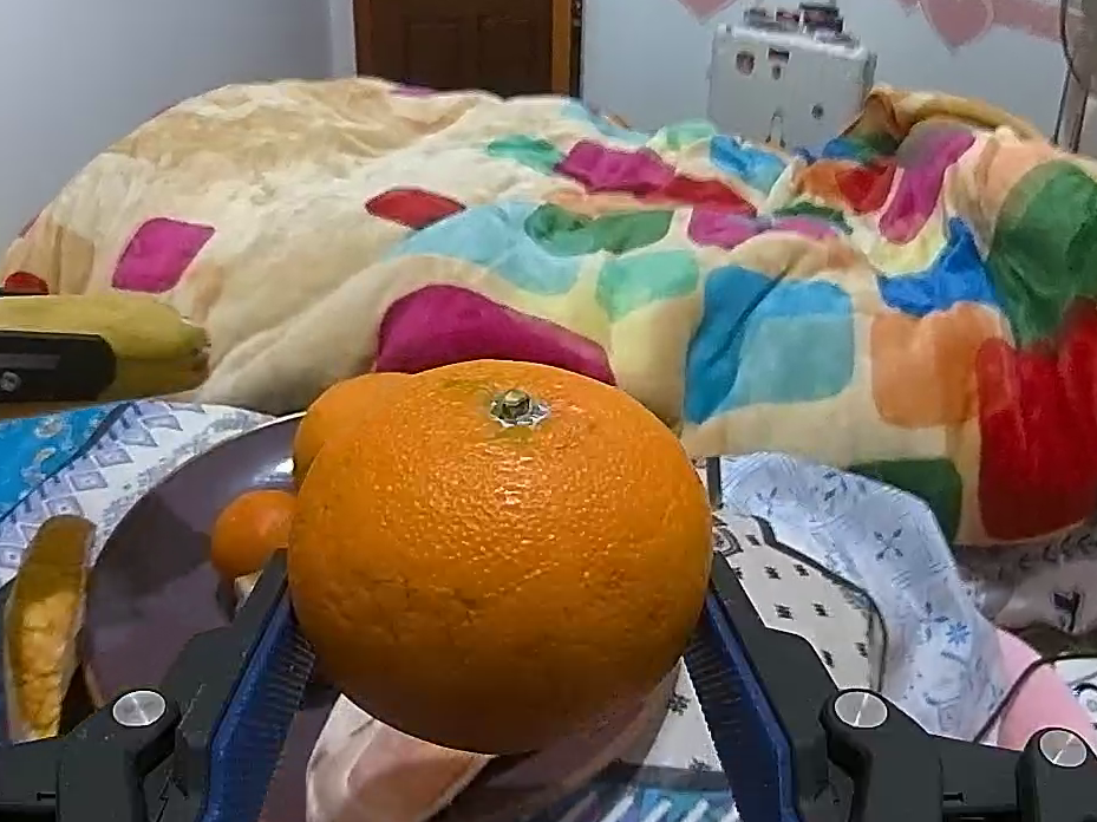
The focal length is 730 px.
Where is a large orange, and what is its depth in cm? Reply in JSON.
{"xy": [503, 546], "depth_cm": 8.1}
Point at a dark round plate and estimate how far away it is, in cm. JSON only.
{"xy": [156, 588], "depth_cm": 22.3}
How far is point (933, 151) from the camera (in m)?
0.650
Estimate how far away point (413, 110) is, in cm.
92.2
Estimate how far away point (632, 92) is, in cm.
188.5
